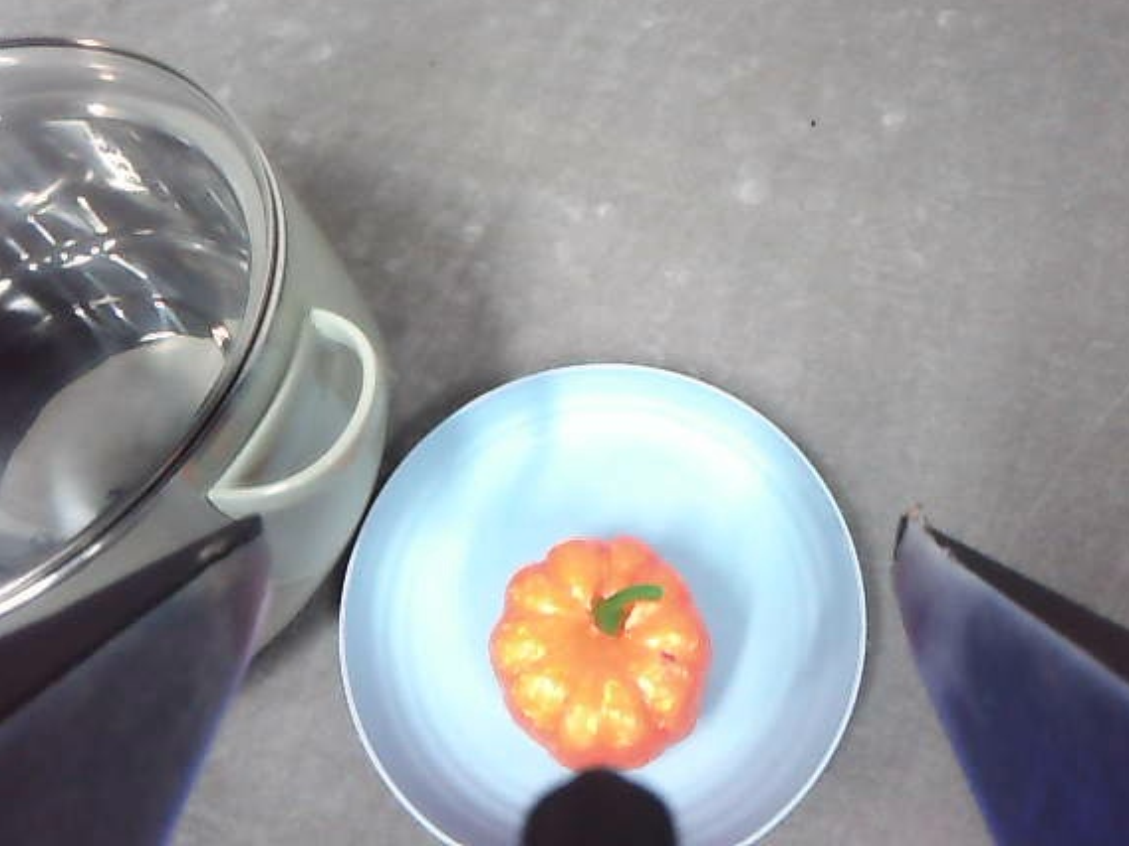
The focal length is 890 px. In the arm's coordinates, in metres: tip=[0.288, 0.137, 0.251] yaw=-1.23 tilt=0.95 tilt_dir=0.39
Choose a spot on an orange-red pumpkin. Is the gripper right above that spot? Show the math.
Orange-red pumpkin: at (600, 658)
Where the gripper would land: (621, 768)
Offset right in the picture ≈ -0.006 m
Offset up in the picture ≈ 0.032 m
Picture right, in the arm's axes = (cos(yaw), sin(yaw)) = (cos(-1.23), sin(-1.23)) = (0.334, -0.942)
Picture up, in the arm's axes = (-sin(yaw), cos(yaw)) = (0.942, 0.334)
Move = offset right × picture right + offset up × picture up = -0.006 × (0.334, -0.942) + 0.032 × (0.942, 0.334) = (0.028, 0.016) m
Goal = tip + move = (0.288, 0.137) + (0.028, 0.016) = (0.316, 0.153) m
Length of the move = √(0.028² + 0.016²) = 0.032 m
Lined up (within 0.02 m)? 0.032 ≥ 0.02, so no
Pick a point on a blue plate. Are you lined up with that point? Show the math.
Blue plate: at (727, 469)
Where the gripper would land: (621, 768)
Offset right in the picture ≈ 0.046 m
Offset up in the picture ≈ 0.121 m
Picture right, in the arm's axes = (cos(yaw), sin(yaw)) = (cos(-1.23), sin(-1.23)) = (0.334, -0.942)
Picture up, in the arm's axes = (-sin(yaw), cos(yaw)) = (0.942, 0.334)
Move = offset right × picture right + offset up × picture up = 0.046 × (0.334, -0.942) + 0.121 × (0.942, 0.334) = (0.129, -0.003) m
Goal = tip + move = (0.288, 0.137) + (0.129, -0.003) = (0.417, 0.134) m
Length of the move = √(0.129² + (-0.003)²) = 0.129 m
Lined up (within 0.02 m)? 0.129 ≥ 0.02, so no
